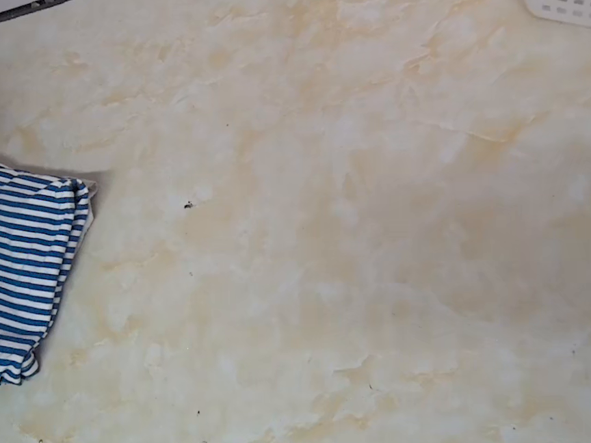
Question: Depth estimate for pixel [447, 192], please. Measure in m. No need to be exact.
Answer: Approximately 0.33 m.

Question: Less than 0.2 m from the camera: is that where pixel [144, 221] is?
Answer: Nope.

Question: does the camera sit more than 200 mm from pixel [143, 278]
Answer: Yep.

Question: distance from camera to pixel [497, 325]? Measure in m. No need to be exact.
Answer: Approximately 0.28 m.

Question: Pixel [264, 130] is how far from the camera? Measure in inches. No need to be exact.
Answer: Approximately 16 in.

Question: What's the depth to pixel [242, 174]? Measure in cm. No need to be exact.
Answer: Approximately 40 cm.

